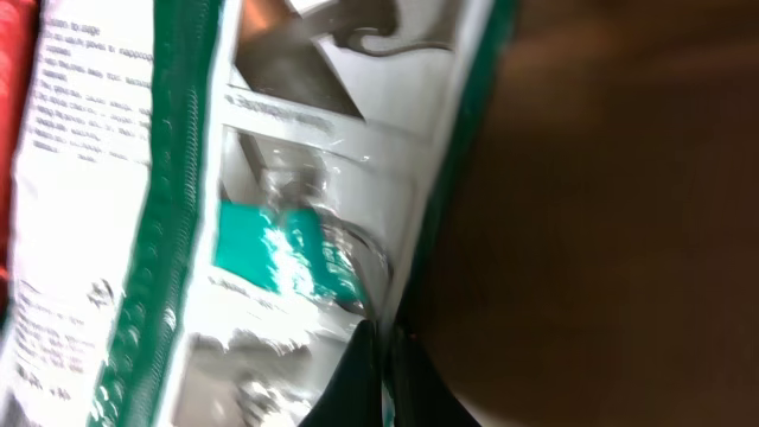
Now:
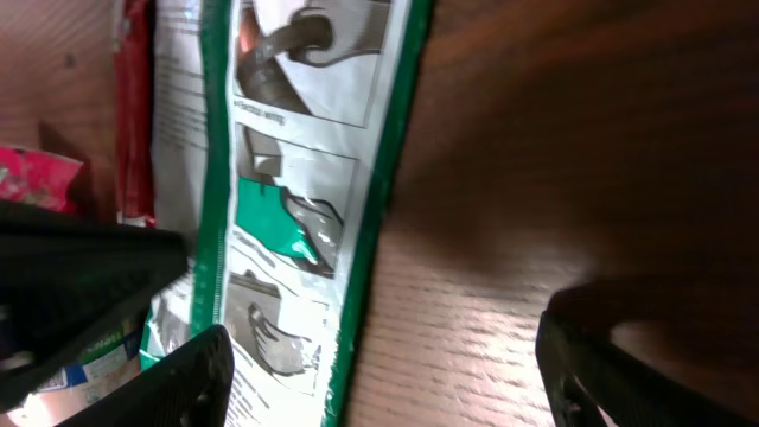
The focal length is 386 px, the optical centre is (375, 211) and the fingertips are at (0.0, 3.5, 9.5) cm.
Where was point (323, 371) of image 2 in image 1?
out of view
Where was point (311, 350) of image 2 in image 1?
out of view
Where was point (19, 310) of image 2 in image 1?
out of view
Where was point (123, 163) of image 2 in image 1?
out of view
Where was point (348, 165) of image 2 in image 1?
[403, 191]
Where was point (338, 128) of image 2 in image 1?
[397, 141]
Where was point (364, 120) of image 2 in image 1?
[430, 133]
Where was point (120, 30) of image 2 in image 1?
out of view
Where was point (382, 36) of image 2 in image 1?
[452, 31]
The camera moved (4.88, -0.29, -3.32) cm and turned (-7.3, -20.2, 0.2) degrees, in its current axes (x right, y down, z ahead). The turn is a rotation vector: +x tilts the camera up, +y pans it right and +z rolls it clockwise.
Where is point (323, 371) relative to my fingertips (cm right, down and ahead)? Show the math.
Match in image 1: out of view, so can't triangulate
Depth by eye ≈ 13.1 cm
Right of the camera = (x - centre x) × depth / focal length = (323 - 375) × 13.1 / 386 = -1.8 cm
Down from the camera = (y - centre y) × depth / focal length = (371 - 211) × 13.1 / 386 = 5.4 cm
Offset = (right, down, depth) - fingertips = (-1.8, 5.4, 13.1) - (0.0, 3.5, 9.5) = (-1.8, 1.9, 3.6) cm
Between the fingers? no
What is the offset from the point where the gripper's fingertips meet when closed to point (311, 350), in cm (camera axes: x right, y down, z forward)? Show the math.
Match in image 1: out of view, so can't triangulate
Depth by eye ≈ 13.1 cm
Right of the camera = (x - centre x) × depth / focal length = (311 - 375) × 13.1 / 386 = -2.2 cm
Down from the camera = (y - centre y) × depth / focal length = (350 - 211) × 13.1 / 386 = 4.7 cm
Offset = (right, down, depth) - fingertips = (-2.2, 4.7, 13.1) - (0.0, 3.5, 9.5) = (-2.2, 1.2, 3.6) cm
Between the fingers? no
